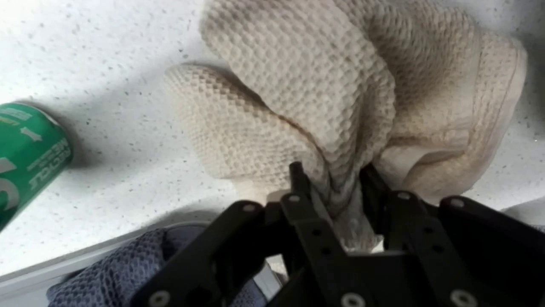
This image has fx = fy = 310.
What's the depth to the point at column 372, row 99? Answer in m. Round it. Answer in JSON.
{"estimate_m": 0.14}
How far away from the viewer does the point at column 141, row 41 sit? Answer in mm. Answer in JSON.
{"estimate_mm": 192}
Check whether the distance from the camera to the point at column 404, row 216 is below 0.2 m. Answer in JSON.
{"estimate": true}
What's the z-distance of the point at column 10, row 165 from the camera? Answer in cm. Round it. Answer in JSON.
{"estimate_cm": 17}
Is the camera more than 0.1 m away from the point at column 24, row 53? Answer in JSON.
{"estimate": true}
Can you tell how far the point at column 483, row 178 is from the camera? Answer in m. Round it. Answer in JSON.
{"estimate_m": 0.25}
